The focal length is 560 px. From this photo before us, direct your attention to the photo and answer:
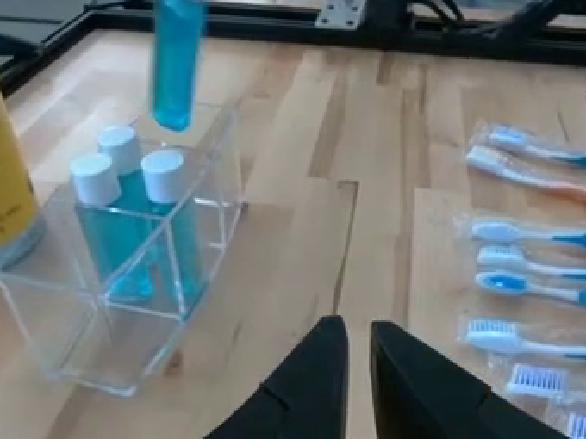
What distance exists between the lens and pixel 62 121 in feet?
1.77

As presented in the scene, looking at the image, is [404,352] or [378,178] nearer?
[404,352]

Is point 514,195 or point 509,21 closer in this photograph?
point 514,195

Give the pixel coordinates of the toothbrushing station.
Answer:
(126, 267)

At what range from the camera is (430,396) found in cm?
7.1

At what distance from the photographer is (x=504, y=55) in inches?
25.72

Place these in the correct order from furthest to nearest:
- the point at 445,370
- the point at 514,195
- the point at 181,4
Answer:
the point at 514,195 > the point at 181,4 > the point at 445,370

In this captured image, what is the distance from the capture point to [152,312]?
347 millimetres

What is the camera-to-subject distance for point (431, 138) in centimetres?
51.5

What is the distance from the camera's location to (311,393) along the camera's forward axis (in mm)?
73

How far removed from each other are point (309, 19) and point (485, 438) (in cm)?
71.3

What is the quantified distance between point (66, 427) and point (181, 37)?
0.703 feet

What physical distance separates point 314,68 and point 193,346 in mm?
415

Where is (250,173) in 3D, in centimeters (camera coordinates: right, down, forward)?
(-3.5, -3.8, 47.2)

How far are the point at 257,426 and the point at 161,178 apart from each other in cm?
25.1

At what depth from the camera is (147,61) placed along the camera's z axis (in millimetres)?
656

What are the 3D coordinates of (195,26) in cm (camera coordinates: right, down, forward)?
(-5.2, -10.4, 30.6)

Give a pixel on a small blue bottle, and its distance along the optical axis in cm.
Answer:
(176, 35), 30.4 cm

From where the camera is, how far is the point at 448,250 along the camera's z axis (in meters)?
0.39
